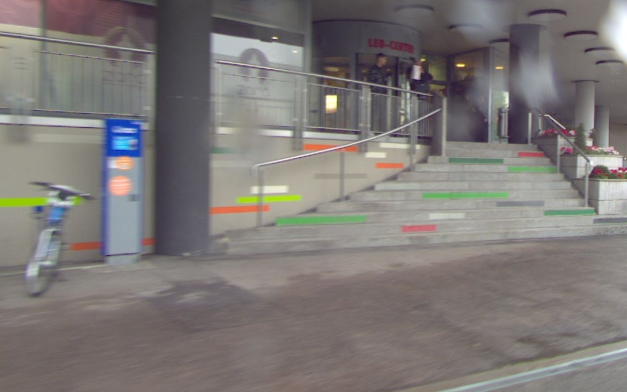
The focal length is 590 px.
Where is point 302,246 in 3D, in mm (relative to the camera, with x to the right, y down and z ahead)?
(-143, 760, 9434)

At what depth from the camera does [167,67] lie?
8.67 metres

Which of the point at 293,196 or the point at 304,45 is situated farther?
the point at 304,45

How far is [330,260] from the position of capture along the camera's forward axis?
28.1ft

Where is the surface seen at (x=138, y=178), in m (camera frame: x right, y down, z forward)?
(-2.45, -0.25, 8.89)

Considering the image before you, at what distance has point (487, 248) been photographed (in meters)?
9.50

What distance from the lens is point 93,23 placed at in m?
10.6

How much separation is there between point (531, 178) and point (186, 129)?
773cm

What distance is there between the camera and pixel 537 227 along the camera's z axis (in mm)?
10878

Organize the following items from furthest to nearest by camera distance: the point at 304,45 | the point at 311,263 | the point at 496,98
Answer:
the point at 496,98, the point at 304,45, the point at 311,263

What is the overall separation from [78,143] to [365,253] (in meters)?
4.24

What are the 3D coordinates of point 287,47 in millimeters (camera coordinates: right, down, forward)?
(-636, -3615, 15105)

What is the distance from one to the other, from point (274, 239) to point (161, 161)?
2011 millimetres

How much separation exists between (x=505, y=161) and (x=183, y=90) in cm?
777

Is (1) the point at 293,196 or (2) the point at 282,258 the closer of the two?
(2) the point at 282,258

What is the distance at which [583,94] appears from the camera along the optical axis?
78.9ft

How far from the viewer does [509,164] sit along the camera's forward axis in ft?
42.6

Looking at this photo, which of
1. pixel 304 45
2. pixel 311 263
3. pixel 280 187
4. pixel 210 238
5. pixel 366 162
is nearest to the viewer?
pixel 311 263

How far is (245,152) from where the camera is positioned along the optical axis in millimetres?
9752

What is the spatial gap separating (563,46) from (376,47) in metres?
6.74

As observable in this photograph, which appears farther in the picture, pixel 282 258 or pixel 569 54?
pixel 569 54

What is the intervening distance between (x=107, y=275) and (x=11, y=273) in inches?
42.0

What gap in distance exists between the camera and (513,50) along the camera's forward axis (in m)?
15.1
